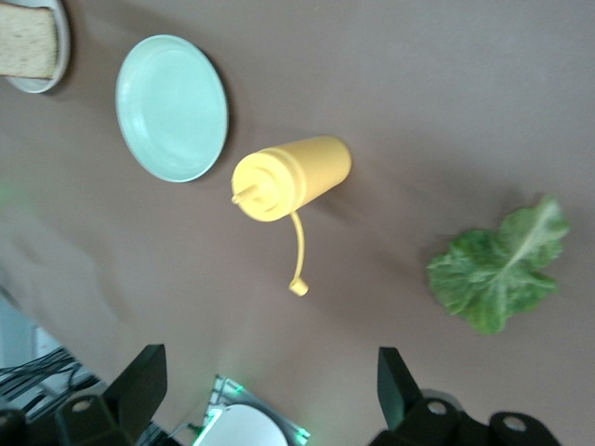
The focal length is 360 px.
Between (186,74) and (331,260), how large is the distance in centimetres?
32.6

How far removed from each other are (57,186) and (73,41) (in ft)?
0.918

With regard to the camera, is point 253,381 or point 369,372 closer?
point 369,372

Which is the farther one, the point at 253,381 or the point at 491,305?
the point at 253,381

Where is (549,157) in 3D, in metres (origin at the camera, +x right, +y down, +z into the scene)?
(0.249, -0.067, 0.356)

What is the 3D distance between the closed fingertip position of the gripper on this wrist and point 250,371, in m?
0.509

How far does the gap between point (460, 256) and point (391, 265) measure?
8.6 cm

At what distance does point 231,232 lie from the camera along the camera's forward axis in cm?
55.4

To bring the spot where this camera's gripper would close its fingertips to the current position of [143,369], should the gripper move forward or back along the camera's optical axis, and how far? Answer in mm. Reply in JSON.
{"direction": "back", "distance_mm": 36}

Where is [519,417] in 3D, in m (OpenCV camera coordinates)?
(0.060, 0.053, 0.097)

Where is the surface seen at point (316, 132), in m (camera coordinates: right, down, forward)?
(0.021, -0.115, 0.449)

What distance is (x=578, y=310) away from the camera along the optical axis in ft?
1.267

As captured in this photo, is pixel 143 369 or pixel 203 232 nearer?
pixel 143 369

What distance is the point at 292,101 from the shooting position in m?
0.450

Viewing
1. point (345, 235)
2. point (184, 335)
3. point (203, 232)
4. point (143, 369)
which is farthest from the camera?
point (184, 335)

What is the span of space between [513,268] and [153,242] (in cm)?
54.8

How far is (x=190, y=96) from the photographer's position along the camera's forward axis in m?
0.505

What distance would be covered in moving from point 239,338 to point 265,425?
0.518 feet

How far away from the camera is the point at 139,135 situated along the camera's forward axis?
558mm

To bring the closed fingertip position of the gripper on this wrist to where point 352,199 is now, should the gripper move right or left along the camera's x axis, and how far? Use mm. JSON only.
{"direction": "right", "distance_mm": 78}

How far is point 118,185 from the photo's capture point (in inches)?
24.75

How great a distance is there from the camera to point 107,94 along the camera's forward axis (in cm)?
57.8

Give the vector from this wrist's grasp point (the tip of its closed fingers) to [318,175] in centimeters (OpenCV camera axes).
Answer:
(2.9, -10.8, 19.0)

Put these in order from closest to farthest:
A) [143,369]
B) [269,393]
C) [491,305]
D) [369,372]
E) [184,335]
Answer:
[143,369], [491,305], [369,372], [269,393], [184,335]

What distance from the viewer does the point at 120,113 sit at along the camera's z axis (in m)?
0.546

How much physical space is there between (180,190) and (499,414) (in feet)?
1.777

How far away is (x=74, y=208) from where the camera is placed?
701mm
